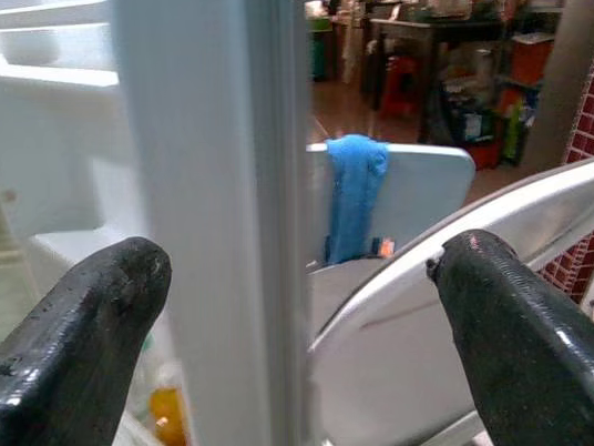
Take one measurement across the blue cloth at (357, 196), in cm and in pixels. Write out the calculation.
Actual size ≈ 24.1 cm
Edge pixels: (357, 134), (357, 256)
Size in pixels = 256 − 134 = 122 px
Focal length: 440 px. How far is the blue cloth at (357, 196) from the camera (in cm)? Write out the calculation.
Depth = focal length × actual size / size in pixels = 440 × 24.1 / 122 = 86.9 cm
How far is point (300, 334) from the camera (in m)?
0.387
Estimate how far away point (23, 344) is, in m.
0.062
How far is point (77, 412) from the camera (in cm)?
6.4
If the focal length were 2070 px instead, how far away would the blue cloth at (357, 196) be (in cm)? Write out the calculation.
Depth = focal length × actual size / size in pixels = 2070 × 24.1 / 122 = 408.9 cm
